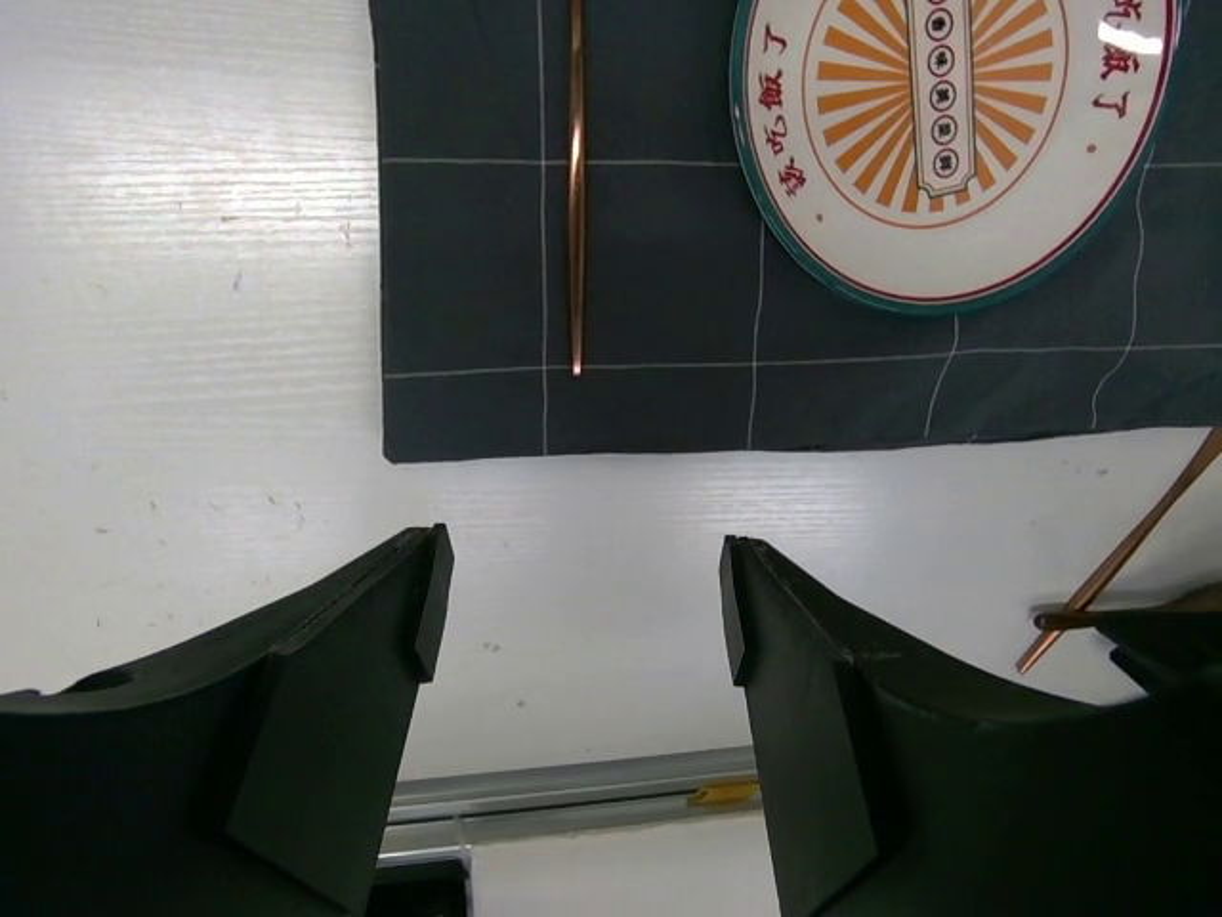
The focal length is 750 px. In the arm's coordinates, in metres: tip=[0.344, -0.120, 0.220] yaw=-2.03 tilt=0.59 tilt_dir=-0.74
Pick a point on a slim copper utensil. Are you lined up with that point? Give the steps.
Slim copper utensil: pixel (1211, 447)
Where the gripper would land: (518, 366)
Gap right in the picture ≈ 0.394 m
Gap up in the picture ≈ -0.059 m
Picture right, in the arm's axes = (cos(yaw), sin(yaw)) = (cos(-2.03), sin(-2.03)) = (-0.443, -0.896)
Picture up, in the arm's axes = (-sin(yaw), cos(yaw)) = (0.896, -0.443)
Move = gap right * picture right + gap up * picture up = 0.394 * (-0.443, -0.896) + (-0.059) * (0.896, -0.443) = (-0.227, -0.327) m
Target = tip + move = (0.344, -0.120) + (-0.227, -0.327) = (0.117, -0.447) m
Distance to move = sqrt((-0.227)^2 + (-0.327)^2) = 0.398 m
Lined up (within 0.02 m)? 0.398 >= 0.02, so no
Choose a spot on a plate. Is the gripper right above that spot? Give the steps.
Plate: pixel (936, 148)
Where the gripper would land: (518, 366)
Gap right in the picture ≈ 0.190 m
Gap up in the picture ≈ 0.095 m
Picture right, in the arm's axes = (cos(yaw), sin(yaw)) = (cos(-2.03), sin(-2.03)) = (-0.443, -0.896)
Picture up, in the arm's axes = (-sin(yaw), cos(yaw)) = (0.896, -0.443)
Move = gap right * picture right + gap up * picture up = 0.190 * (-0.443, -0.896) + 0.095 * (0.896, -0.443) = (0.001, -0.212) m
Target = tip + move = (0.344, -0.120) + (0.001, -0.212) = (0.345, -0.332) m
Distance to move = sqrt(0.001^2 + (-0.212)^2) = 0.212 m
Lined up (within 0.02 m)? 0.212 >= 0.02, so no
